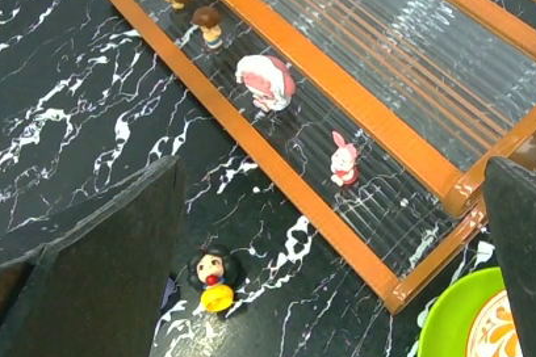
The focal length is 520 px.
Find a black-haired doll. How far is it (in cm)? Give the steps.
Pixel: (216, 271)
Opposite edges: (196, 258), (233, 295)
Size in the image = sqrt((233 - 196)^2 + (295 - 258)^2) = 52 px
True size ≈ 4.4 cm
Depth = focal length * true size / size in the image = 520 * 4.4 / 52 = 44.0 cm
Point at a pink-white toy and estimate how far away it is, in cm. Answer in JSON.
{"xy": [343, 159], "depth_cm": 42.8}
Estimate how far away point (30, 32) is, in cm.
59.8
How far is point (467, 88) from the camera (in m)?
0.36
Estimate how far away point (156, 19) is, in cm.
60.0
